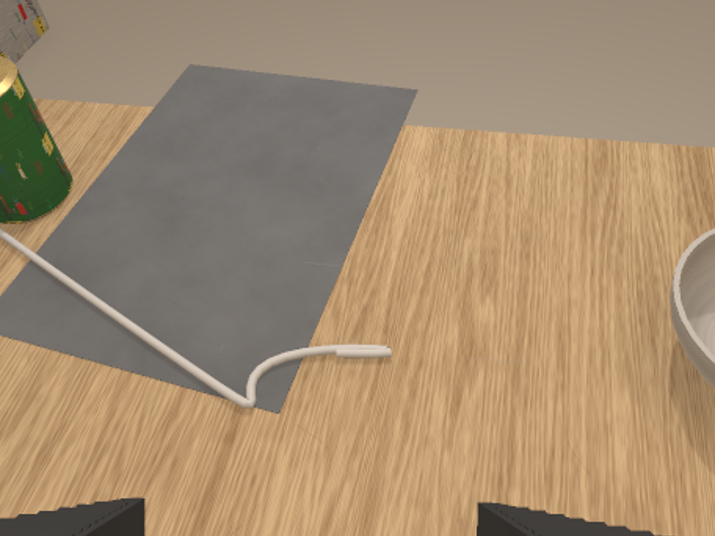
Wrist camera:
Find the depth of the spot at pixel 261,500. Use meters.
0.341
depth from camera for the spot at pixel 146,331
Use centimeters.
41.9
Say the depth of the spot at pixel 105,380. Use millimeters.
396
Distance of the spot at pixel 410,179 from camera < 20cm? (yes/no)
No
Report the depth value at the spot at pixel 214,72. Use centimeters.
62.0
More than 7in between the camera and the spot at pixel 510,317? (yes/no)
Yes
